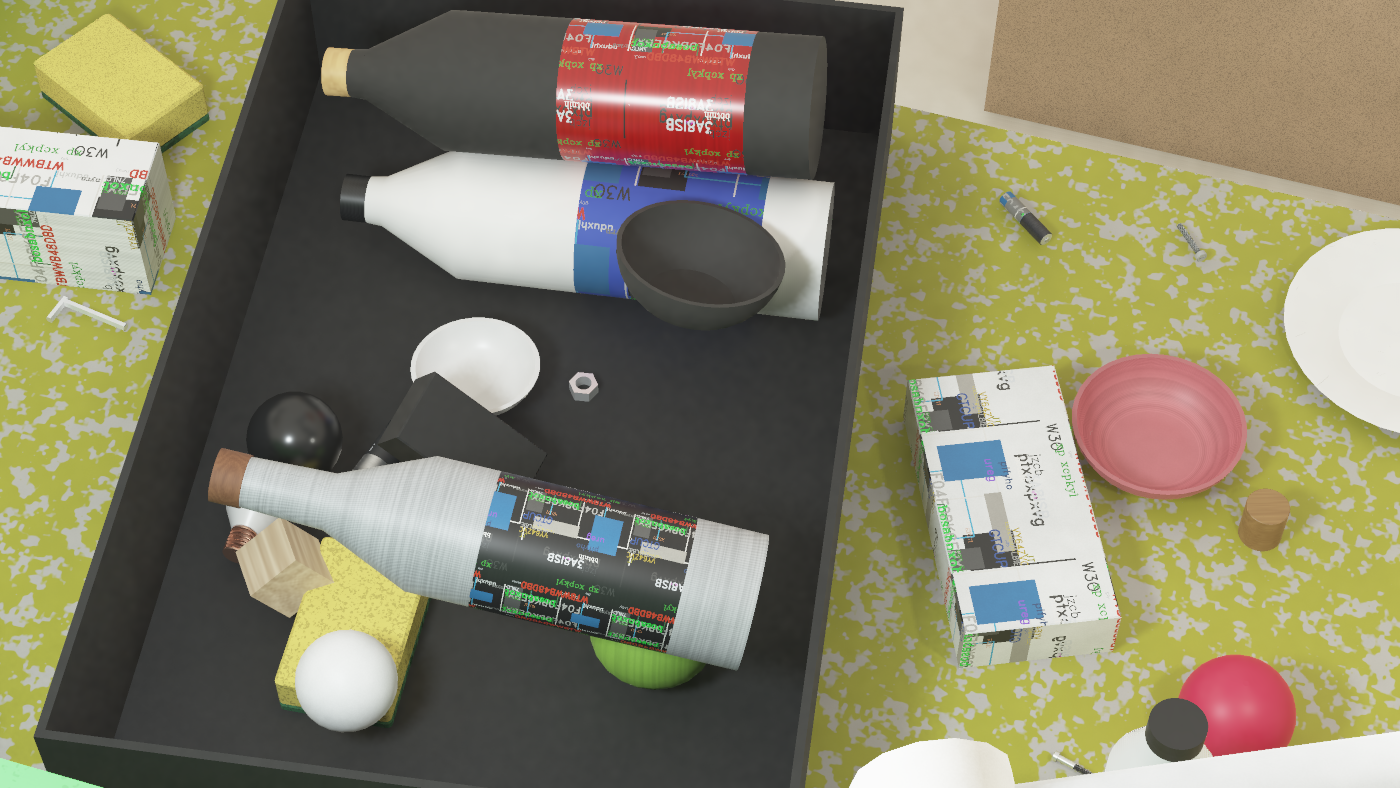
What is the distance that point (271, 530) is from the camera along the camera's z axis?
1.556m

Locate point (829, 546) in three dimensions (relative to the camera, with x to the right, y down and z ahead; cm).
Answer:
(7.1, 8.4, 147.6)

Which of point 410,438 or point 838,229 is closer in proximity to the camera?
point 410,438

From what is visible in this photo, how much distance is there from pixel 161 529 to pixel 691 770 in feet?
1.133

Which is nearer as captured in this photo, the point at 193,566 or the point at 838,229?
the point at 193,566

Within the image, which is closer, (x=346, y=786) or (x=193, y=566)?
(x=346, y=786)

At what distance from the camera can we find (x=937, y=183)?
1.795m

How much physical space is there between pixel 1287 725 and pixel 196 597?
2.091ft

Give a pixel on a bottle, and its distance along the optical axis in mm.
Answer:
(525, 548), 1424 mm

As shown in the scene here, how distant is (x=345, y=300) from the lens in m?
1.727

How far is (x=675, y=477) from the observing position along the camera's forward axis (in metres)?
1.646

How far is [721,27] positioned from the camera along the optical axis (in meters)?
1.757

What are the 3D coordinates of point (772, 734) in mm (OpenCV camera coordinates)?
(42, 196, 1539)

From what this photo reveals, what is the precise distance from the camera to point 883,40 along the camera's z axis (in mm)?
1745

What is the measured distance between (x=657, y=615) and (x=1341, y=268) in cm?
57.4

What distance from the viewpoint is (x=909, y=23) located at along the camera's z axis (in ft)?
9.671

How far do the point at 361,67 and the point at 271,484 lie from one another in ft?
1.106

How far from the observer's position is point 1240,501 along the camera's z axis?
164.3cm

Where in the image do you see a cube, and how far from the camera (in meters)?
[283, 566], 1.538 meters
